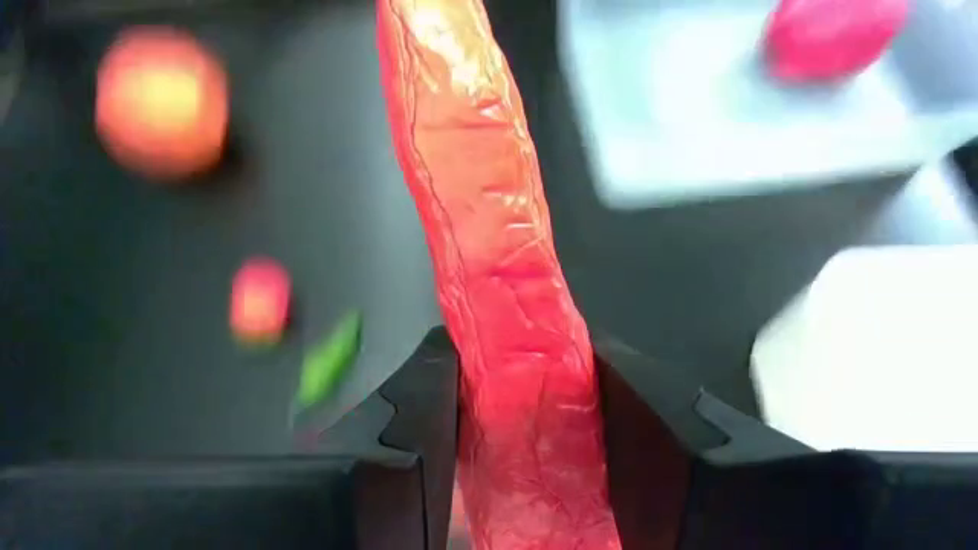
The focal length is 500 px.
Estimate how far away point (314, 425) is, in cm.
28.9
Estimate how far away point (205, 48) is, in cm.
42.6
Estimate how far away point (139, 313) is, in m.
0.32
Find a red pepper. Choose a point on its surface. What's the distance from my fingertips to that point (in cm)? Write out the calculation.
Where the fingertips would meet: at (535, 359), depth ≈ 10.9 cm
Red pepper: at (531, 445), depth ≈ 9.0 cm
Ahead = object depth - fingertip depth = 9.0 - 10.9 = -1.9 cm
Right of the fingertips ≈ -0.3 cm
Down from the fingertips ≈ 1.2 cm
Total distance = √(ahead² + right² + down²) = √((-1.9)² + (-0.3)² + 1.2²) = 2.3 cm
